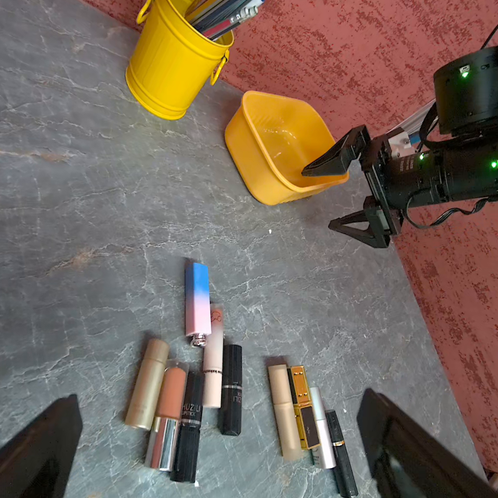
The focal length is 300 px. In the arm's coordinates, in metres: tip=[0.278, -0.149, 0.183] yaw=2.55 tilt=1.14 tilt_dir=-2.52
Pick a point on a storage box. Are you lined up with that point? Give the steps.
Storage box: at (253, 172)
Going straight down, the gripper lands at: (78, 425)
Error right in the picture ≈ 0.164 m
Error up in the picture ≈ 0.298 m
Picture right, in the arm's axes = (cos(yaw), sin(yaw)) = (cos(2.55), sin(2.55)) = (-0.830, 0.558)
Picture up, in the arm's axes = (-sin(yaw), cos(yaw)) = (-0.558, -0.830)
Move = error right × picture right + error up × picture up = 0.164 × (-0.830, 0.558) + 0.298 × (-0.558, -0.830) = (-0.302, -0.156) m
Goal = tip + move = (0.278, -0.149) + (-0.302, -0.156) = (-0.024, -0.305) m
Distance to move = √((-0.302)² + (-0.156)²) = 0.340 m
Lined up (within 0.02 m)? 0.340 ≥ 0.02, so no
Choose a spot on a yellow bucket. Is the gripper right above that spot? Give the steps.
Yellow bucket: at (172, 69)
Going straight down, the gripper lands at: (78, 425)
Error right in the picture ≈ 0.008 m
Error up in the picture ≈ 0.339 m
Picture right, in the arm's axes = (cos(yaw), sin(yaw)) = (cos(2.55), sin(2.55)) = (-0.830, 0.558)
Picture up, in the arm's axes = (-sin(yaw), cos(yaw)) = (-0.558, -0.830)
Move = error right × picture right + error up × picture up = 0.008 × (-0.830, 0.558) + 0.339 × (-0.558, -0.830) = (-0.196, -0.277) m
Goal = tip + move = (0.278, -0.149) + (-0.196, -0.277) = (0.082, -0.426) m
Distance to move = √((-0.196)² + (-0.277)²) = 0.339 m
Lined up (within 0.02 m)? 0.339 ≥ 0.02, so no
